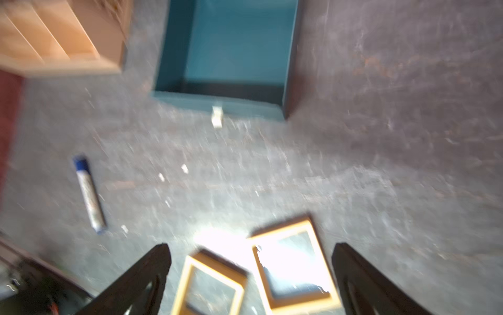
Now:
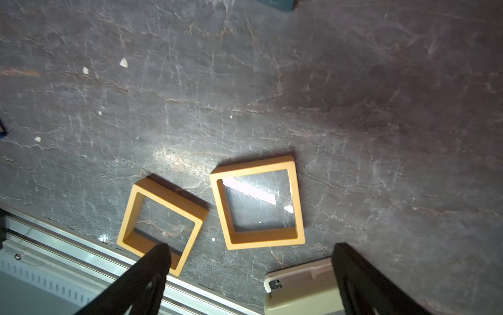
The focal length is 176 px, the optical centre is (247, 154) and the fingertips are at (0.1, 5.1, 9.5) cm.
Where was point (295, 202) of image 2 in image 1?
[321, 261]
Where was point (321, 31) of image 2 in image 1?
[308, 127]
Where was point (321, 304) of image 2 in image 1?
out of view
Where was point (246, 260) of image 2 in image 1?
out of view
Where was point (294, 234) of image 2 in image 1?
[327, 295]
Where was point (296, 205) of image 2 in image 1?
[322, 263]
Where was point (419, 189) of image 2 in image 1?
[436, 234]
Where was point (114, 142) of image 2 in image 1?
[174, 222]
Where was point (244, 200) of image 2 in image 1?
[277, 264]
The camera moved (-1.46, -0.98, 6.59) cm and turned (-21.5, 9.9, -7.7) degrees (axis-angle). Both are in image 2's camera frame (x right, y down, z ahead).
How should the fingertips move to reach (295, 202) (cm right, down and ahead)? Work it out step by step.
Match in image 1: (321, 261)
Lens distortion: small, but non-square pixels can throw off triangulation
Estimated depth ~ 18.1 cm
Right of the camera ~ 4.9 cm
Down from the camera ~ 4.7 cm
From the fingertips = (right, down, depth) - fingertips = (4.9, 4.7, 18.1) - (0.1, 5.1, 9.5) = (4.8, -0.4, 8.6) cm
Between the fingers? no
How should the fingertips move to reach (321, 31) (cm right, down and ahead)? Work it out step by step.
Match in image 1: (308, 127)
Lens distortion: small
Corrected for the turn = (308, 127) rotated by (21.5, -9.9, 7.7) degrees = (289, 63)
Disparity in x = 289 - 321 = -32 px
Pixels from centre = 289 - 247 = 42 px
Depth = (focal length * move right - pixels from centre * move ahead) / disparity = (176 * (-1.46) - 42 * 6.59) / (-32) = (-256.96 - 276.78) / (-32) = -533.74 / (-32) = 16.7 cm
Right of the camera ~ 7.0 cm
Down from the camera ~ -10.9 cm
From the fingertips = (right, down, depth) - fingertips = (7.0, -10.9, 16.7) - (0.1, 5.1, 9.5) = (6.9, -16.0, 7.2) cm
Between the fingers? no
